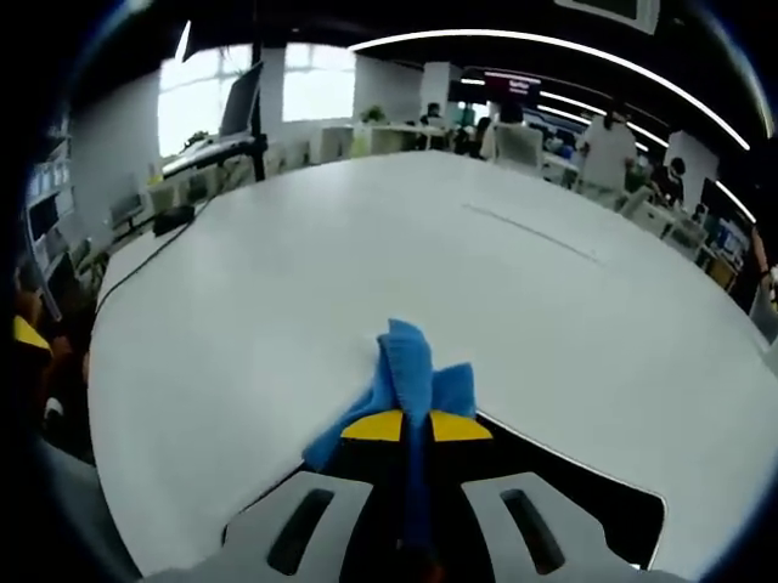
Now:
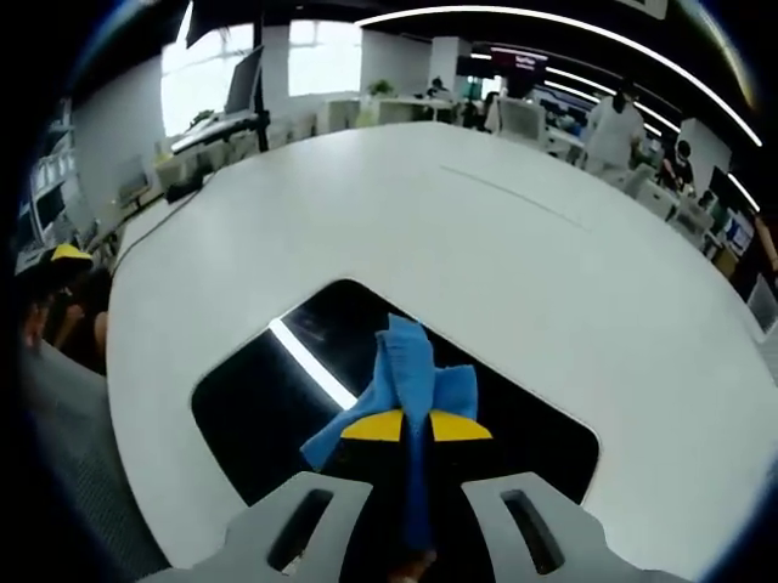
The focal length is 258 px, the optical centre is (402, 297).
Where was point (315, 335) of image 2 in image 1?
hidden
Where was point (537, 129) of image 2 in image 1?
[535, 155]
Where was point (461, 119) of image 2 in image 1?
[453, 146]
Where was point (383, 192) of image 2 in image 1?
[413, 239]
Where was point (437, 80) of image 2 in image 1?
[433, 105]
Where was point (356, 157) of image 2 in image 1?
[368, 191]
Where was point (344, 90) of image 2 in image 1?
[337, 117]
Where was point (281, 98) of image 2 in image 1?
[275, 124]
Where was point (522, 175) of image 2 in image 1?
[542, 212]
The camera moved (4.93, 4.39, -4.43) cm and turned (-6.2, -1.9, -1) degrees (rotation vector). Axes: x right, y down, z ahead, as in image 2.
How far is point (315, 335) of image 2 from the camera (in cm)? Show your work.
Match in image 1: hidden, so can't triangulate
Depth ≈ 16.0 cm
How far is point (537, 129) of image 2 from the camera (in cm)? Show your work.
Match in image 1: (535, 155)
Lens distortion: too large to triangulate
Depth ≈ 139.1 cm
